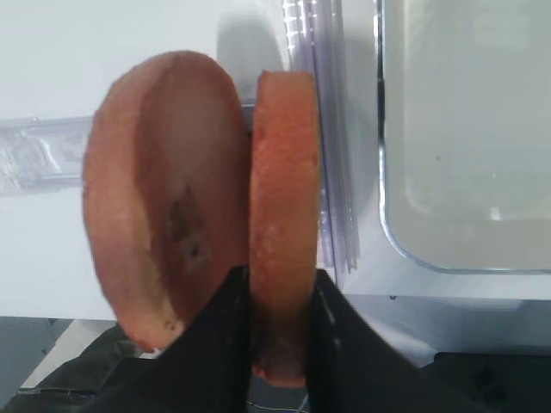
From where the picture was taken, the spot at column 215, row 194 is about 5.3 in away.
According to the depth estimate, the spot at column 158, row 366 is 2.8 in from the camera.
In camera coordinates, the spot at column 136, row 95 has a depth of 4.2 in.
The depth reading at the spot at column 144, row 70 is 4.5 in.
